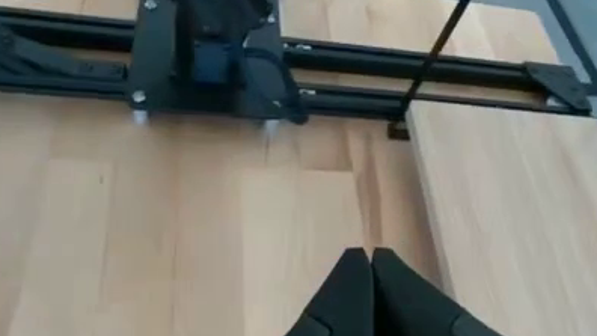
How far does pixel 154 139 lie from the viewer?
1.288 feet

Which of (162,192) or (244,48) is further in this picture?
(244,48)

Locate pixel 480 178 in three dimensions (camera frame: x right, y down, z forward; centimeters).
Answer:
(14.3, 0.8, 37.8)

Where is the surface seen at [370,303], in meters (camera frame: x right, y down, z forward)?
(0.011, 0.021, 0.074)

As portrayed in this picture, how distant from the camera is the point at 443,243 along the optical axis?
1.114ft

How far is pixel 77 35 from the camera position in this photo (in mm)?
419

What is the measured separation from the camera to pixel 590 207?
38.4 cm

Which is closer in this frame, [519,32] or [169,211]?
[169,211]

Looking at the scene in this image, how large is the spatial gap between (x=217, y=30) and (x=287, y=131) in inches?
4.30

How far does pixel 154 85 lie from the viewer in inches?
15.28

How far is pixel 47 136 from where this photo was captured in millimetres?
374

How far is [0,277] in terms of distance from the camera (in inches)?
12.23

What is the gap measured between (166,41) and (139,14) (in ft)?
0.14

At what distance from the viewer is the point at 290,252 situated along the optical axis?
1.185 ft

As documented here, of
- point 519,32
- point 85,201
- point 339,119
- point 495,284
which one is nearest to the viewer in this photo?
point 495,284

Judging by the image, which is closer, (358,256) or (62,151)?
(358,256)

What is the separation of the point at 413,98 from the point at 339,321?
15.17 inches

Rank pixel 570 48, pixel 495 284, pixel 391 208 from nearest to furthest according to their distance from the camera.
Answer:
pixel 495 284 → pixel 391 208 → pixel 570 48

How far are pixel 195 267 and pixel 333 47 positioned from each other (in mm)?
247

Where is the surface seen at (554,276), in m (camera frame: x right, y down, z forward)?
(0.184, 0.078, 0.340)

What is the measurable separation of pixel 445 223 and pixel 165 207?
20.5 centimetres

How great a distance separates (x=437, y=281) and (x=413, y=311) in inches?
12.58

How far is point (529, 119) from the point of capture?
0.43 m
